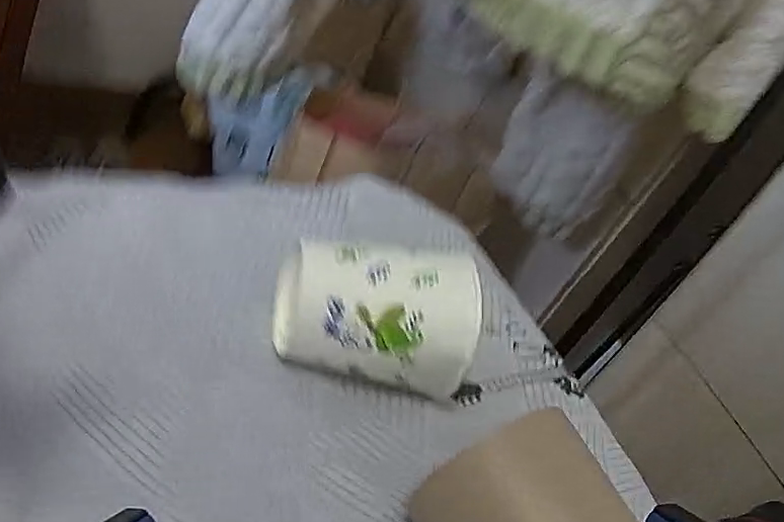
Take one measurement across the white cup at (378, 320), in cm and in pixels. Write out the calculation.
Real span ≈ 6.2 cm
Edges: (369, 383), (389, 245)
Span in the image = √((389 − 369)² + (383 − 245)²) = 139 px
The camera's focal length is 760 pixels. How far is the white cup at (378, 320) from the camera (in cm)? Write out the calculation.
Depth = focal length × real span ÷ span in the image = 760 × 6.2 ÷ 139 = 33.9 cm
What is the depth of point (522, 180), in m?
1.02
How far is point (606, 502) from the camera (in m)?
0.27
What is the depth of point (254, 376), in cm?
32.6
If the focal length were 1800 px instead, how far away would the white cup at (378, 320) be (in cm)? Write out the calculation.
Depth = focal length × real span ÷ span in the image = 1800 × 6.2 ÷ 139 = 80.3 cm
